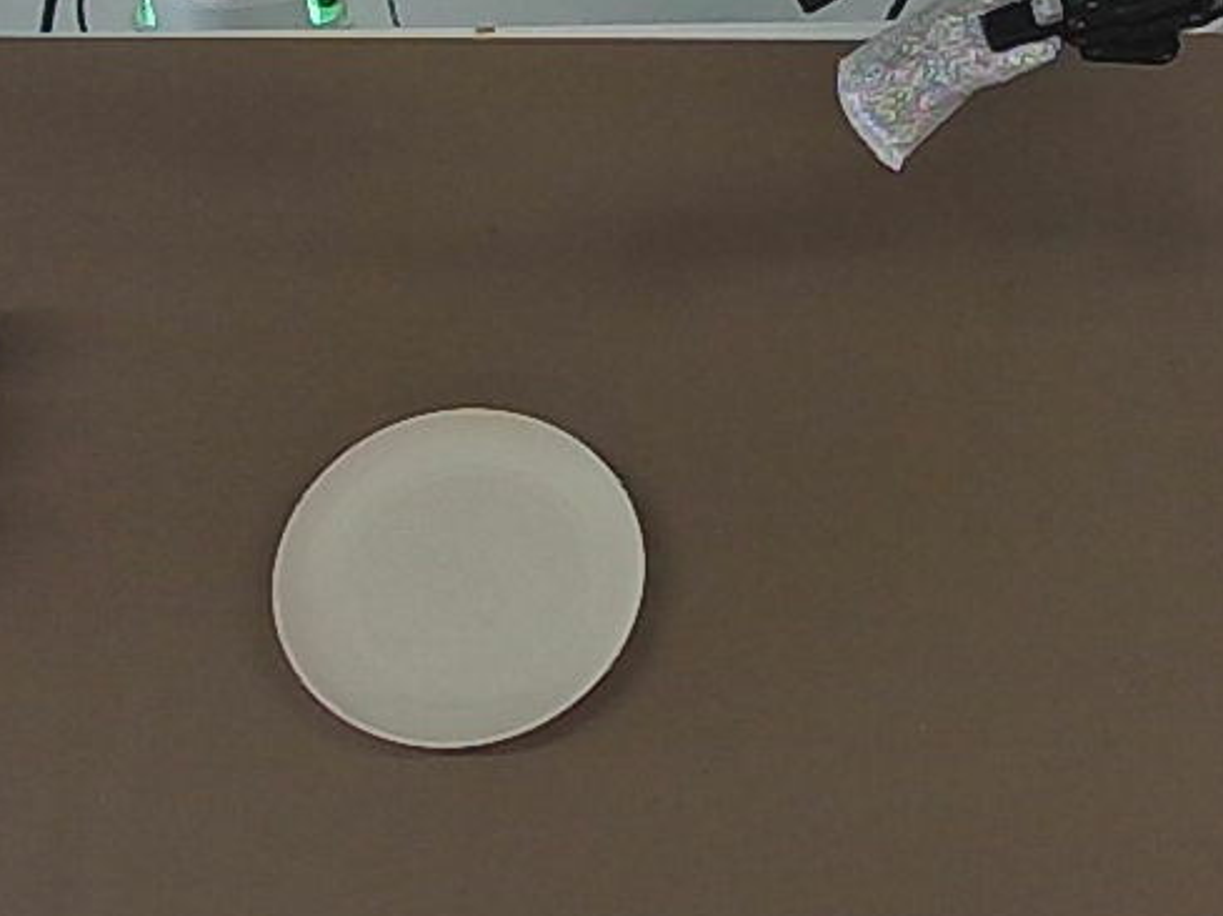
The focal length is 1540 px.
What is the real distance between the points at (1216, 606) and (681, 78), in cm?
56.5
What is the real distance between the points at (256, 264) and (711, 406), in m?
0.347
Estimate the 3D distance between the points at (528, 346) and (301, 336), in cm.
15.9
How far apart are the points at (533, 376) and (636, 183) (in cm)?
18.9
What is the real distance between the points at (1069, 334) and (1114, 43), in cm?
32.6
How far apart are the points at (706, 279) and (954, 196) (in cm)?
20.5
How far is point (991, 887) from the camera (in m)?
0.860
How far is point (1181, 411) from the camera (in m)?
1.047
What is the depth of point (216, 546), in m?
0.973
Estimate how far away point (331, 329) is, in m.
1.072
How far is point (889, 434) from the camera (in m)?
1.029
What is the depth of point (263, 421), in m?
1.028
